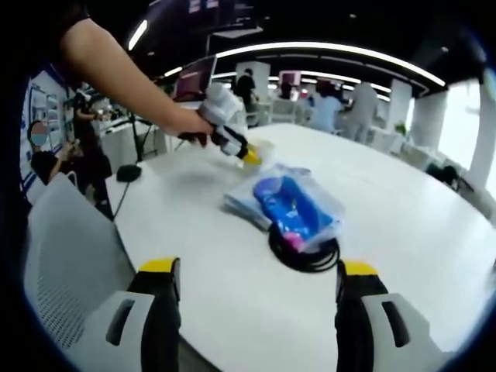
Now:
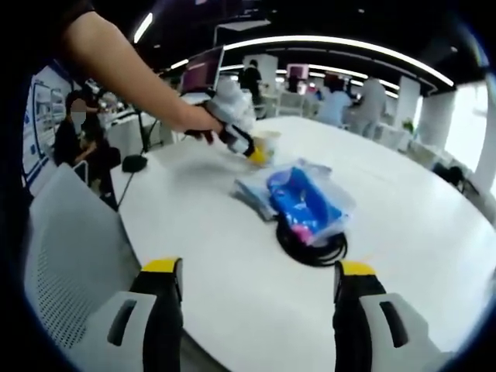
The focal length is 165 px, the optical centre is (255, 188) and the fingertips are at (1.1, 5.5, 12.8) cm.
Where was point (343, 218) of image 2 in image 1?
[334, 224]
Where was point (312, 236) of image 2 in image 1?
[304, 243]
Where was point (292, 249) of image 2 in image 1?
[285, 256]
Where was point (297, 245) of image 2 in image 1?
[289, 252]
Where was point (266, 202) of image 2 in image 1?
[259, 211]
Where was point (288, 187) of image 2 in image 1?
[280, 196]
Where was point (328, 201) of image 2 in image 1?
[319, 208]
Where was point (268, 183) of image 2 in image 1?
[260, 192]
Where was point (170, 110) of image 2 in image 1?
[163, 113]
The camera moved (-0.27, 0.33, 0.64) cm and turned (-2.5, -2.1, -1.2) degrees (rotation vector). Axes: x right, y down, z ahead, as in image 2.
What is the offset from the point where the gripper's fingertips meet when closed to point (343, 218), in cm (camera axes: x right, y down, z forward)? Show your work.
In image 1: (334, 224)
Lens distortion: too large to triangulate
Depth by eye ≈ 19.4 cm
Right of the camera ≈ 11.7 cm
Down from the camera ≈ 4.0 cm
From the fingertips = (right, down, depth) − fingertips = (11.7, 4.0, 19.4) − (1.1, 5.5, 12.8) = (10.6, -1.5, 6.6) cm
Would the fingertips close on that exact spot? no
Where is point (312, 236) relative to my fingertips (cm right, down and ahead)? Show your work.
In image 1: (304, 243)
Lens distortion: small
Without the rotation = (304, 243) rotated by (2.5, 2.1, 1.2) degrees = (309, 237)
Shift in x = 309 − 312 = -3 px, too small to triangulate
Depth by eye ≈ 20.1 cm
Right of the camera ≈ 7.6 cm
Down from the camera ≈ 6.3 cm
From the fingertips = (right, down, depth) − fingertips = (7.6, 6.3, 20.1) − (1.1, 5.5, 12.8) = (6.5, 0.8, 7.3) cm
Would the fingertips close on that exact spot? no
